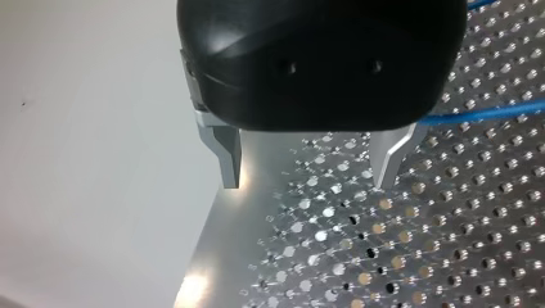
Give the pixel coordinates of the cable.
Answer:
(489, 112)

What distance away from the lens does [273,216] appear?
315 millimetres

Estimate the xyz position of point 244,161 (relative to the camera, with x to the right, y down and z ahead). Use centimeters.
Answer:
(-2.7, -0.4, 33.0)

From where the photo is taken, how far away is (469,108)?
32.0cm

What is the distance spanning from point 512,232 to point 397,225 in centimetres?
8.2

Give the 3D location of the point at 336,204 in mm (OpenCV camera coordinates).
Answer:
(47, 31, 311)

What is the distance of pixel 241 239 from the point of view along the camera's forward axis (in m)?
0.313

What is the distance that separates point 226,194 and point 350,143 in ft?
0.363

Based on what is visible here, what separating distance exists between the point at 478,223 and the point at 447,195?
0.029 metres

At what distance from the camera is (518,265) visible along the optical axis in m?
0.283

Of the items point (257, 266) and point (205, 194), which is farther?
point (205, 194)

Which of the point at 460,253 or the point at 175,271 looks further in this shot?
the point at 175,271

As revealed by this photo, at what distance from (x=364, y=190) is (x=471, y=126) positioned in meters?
0.100

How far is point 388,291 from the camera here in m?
0.290

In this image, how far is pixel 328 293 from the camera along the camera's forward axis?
0.295 meters

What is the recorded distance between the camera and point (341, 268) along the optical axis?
0.978 feet

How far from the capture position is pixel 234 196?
0.323 meters
